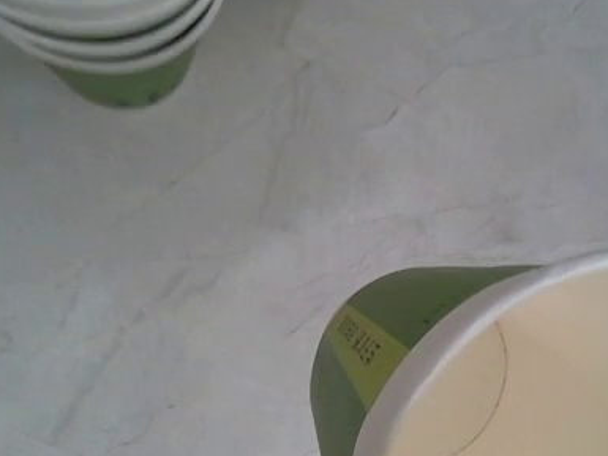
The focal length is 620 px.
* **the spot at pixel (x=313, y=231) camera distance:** 13.3 inches
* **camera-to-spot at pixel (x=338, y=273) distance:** 13.3 inches
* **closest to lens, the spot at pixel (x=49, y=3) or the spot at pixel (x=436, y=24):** the spot at pixel (x=49, y=3)
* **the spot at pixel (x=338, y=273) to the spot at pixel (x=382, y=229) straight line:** 1.4 inches
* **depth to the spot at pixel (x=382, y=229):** 13.6 inches
